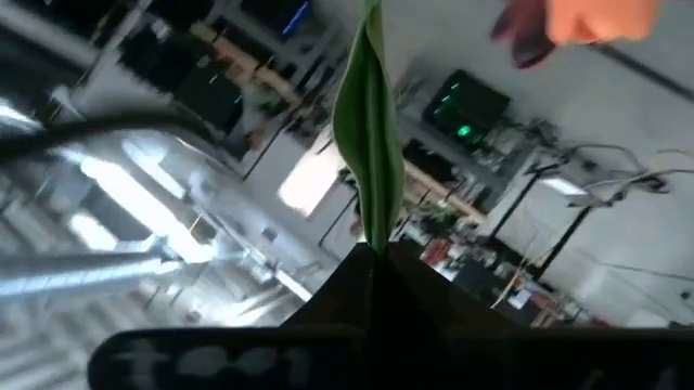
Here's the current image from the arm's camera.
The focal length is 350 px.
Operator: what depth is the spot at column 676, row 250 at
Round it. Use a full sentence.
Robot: Seen from the camera, the spot at column 676, row 250 lies at a depth of 290 centimetres.
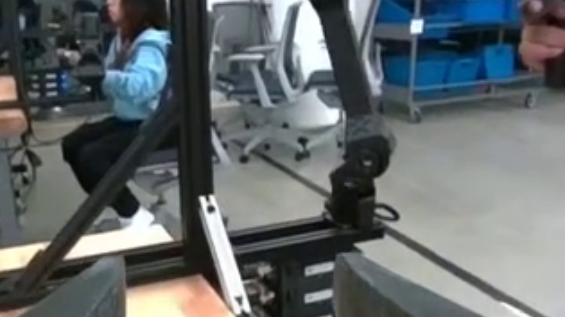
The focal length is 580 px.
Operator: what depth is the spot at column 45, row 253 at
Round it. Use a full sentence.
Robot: Seen from the camera, the spot at column 45, row 253 lies at a depth of 66 centimetres.
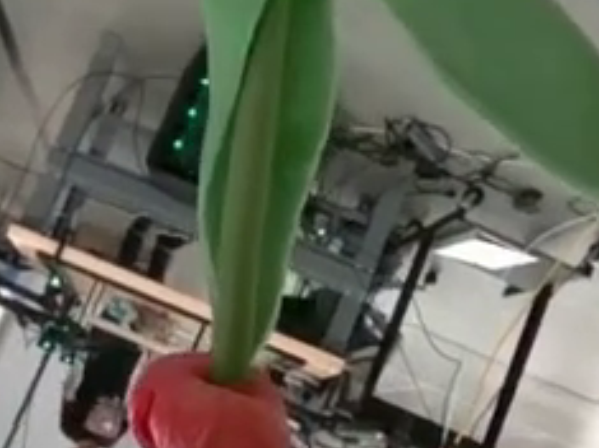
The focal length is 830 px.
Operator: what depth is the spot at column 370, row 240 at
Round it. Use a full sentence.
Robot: Seen from the camera, the spot at column 370, row 240 lies at a depth of 310 centimetres.
